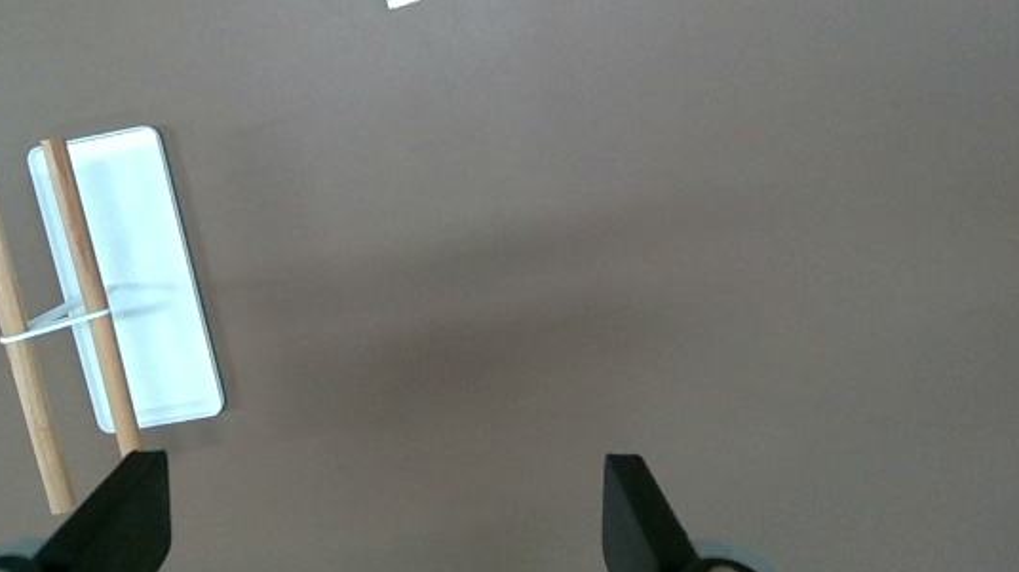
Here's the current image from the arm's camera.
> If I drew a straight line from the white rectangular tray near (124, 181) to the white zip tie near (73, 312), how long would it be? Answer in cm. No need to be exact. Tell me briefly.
The white rectangular tray near (124, 181) and the white zip tie near (73, 312) are 11 cm apart.
